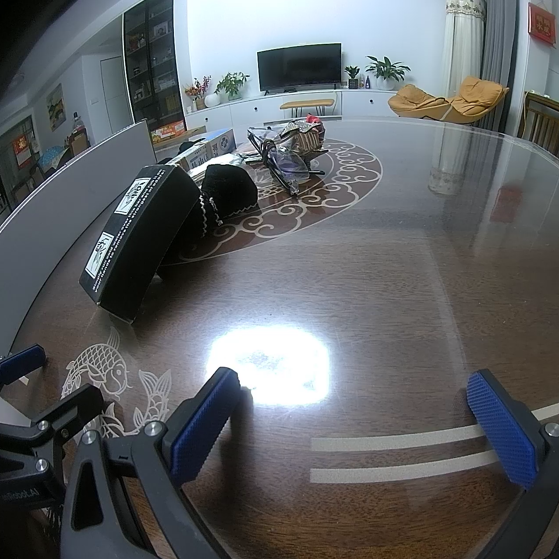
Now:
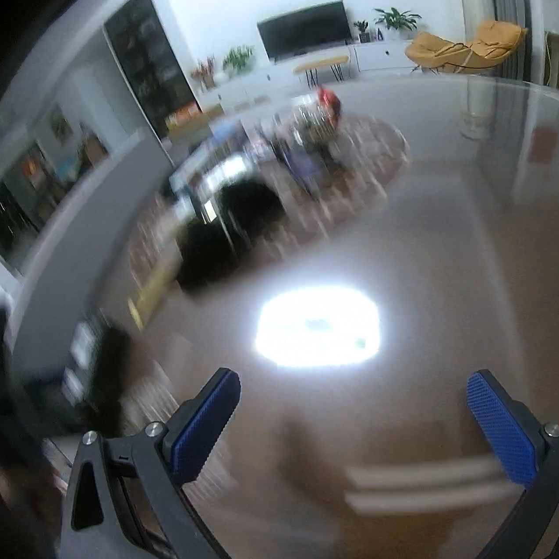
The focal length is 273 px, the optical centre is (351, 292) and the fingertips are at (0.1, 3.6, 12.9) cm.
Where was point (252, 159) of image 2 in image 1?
[240, 156]
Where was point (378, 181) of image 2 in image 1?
[353, 191]
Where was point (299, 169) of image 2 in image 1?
[283, 170]
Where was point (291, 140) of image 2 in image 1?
[278, 147]
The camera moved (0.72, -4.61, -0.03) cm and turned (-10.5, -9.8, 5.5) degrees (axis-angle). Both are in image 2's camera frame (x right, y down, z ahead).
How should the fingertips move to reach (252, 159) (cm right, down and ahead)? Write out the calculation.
In image 1: (240, 156)
Lens distortion: noticeable, but triangulation still works here
With the camera's turn undone = (240, 156) rotated by (10.5, 9.8, -5.5) degrees = (267, 108)
Shift in y = 108 - 159 = -51 px
Pixels from centre = 108 - 292 = -184 px
Depth = (focal length * move down - pixels from centre * move ahead) / shift = (273 * (-4.61) - (-184) * (-0.03)) / (-51) = (-1258.53 - 5.52) / (-51) = -1264.05 / (-51) = 24.8 cm
Right of the camera ~ -10.6 cm
Down from the camera ~ -14.0 cm
Offset = (right, down, depth) - fingertips = (-10.6, -14.0, 24.8) - (0.1, 3.6, 12.9) = (-10.7, -17.6, 11.9) cm
If I closed now, would that point be between the fingertips? no
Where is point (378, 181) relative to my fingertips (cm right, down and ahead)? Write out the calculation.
In image 1: (353, 191)
Lens distortion: small
With the camera's turn undone = (353, 191) rotated by (10.5, 9.8, -5.5) degrees = (389, 125)
Shift in y = 125 - 181 = -56 px
Pixels from centre = 125 - 292 = -167 px
Depth = (focal length * move down - pixels from centre * move ahead) / shift = (273 * (-4.61) - (-167) * (-0.03)) / (-56) = (-1258.53 - 5.01) / (-56) = -1263.54 / (-56) = 22.6 cm
Right of the camera ~ 2.3 cm
Down from the camera ~ -9.9 cm
Offset = (right, down, depth) - fingertips = (2.3, -9.9, 22.6) - (0.1, 3.6, 12.9) = (2.2, -13.5, 9.7) cm
If I closed now, would that point be between the fingertips? no
